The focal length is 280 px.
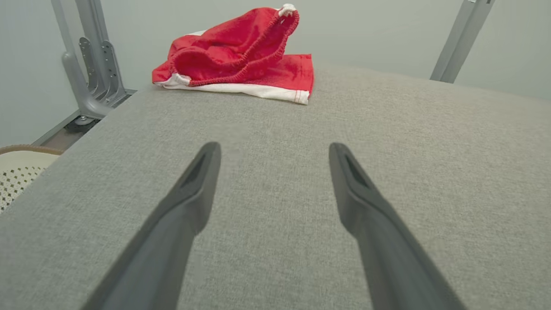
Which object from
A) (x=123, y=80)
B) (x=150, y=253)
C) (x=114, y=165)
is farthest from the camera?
(x=123, y=80)

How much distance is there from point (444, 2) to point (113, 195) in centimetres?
80.0

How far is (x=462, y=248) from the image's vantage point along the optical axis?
0.214 metres

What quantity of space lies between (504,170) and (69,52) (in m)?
0.934

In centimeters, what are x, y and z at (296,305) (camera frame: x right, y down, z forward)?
(1.3, 9.6, 18.0)

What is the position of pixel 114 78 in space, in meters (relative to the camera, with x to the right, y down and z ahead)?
(-0.541, -0.259, 0.874)

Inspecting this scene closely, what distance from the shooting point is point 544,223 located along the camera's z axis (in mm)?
234

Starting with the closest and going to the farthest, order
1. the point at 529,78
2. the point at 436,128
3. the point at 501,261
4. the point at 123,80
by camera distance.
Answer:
the point at 501,261 < the point at 436,128 < the point at 529,78 < the point at 123,80

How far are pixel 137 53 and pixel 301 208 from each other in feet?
2.732

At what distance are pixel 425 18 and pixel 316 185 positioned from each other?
2.162ft

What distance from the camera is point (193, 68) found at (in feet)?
1.183

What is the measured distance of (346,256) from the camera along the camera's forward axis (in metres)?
0.203

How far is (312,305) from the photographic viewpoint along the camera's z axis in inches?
7.11

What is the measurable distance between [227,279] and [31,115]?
71.7 centimetres

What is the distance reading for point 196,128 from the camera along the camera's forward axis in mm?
293

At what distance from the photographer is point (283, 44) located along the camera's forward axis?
35.3 centimetres

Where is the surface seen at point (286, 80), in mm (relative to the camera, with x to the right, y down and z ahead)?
(15, -107, 387)

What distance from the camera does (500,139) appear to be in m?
0.321

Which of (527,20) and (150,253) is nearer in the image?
(150,253)

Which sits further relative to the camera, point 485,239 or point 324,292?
point 485,239

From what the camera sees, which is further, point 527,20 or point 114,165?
point 527,20

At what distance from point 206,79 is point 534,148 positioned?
0.408 meters

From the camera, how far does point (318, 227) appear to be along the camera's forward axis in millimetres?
217
